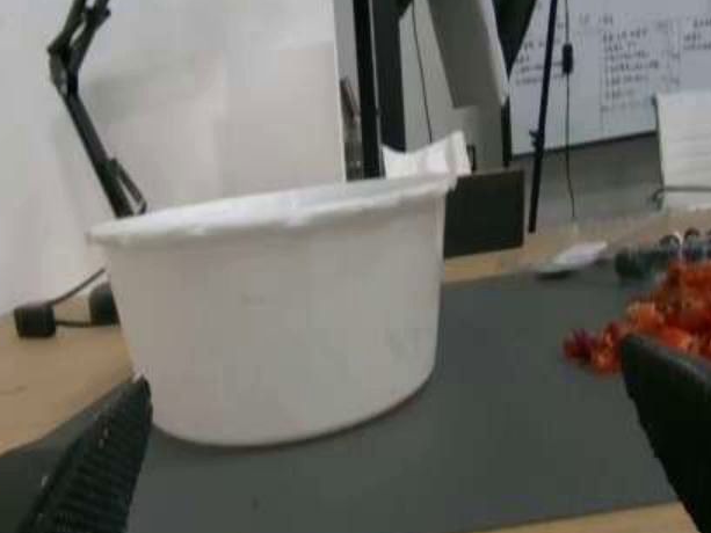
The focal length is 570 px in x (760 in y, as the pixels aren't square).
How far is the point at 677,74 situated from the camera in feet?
8.398

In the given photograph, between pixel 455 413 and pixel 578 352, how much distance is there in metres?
0.098

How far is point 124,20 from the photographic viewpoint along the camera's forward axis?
768 millimetres

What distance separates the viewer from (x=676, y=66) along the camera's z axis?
255.6cm

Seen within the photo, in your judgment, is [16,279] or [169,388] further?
[16,279]

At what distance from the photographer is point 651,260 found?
508mm

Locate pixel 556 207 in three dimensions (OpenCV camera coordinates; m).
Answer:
(0.982, -0.210, 2.832)

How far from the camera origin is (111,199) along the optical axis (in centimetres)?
65.1

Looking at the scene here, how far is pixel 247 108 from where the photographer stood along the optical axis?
2.468ft

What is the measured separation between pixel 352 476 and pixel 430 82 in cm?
257.3

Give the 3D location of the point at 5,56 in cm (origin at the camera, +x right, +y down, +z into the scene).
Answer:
(-47.6, -21.4, 75.9)

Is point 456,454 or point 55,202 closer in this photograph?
point 456,454

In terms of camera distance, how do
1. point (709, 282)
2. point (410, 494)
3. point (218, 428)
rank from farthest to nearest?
point (709, 282) > point (218, 428) > point (410, 494)

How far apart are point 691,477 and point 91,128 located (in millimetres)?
715

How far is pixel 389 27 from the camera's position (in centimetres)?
91.8

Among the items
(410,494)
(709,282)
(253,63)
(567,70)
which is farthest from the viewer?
(567,70)

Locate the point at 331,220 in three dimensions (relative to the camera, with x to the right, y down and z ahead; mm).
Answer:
(-11, -15, 251)

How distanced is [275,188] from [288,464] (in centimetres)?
54.6

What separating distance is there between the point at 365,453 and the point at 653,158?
2987mm

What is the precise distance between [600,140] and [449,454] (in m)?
2.603

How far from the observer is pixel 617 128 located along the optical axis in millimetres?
2570

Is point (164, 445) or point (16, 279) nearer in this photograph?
point (164, 445)

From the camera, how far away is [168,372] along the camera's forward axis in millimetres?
270
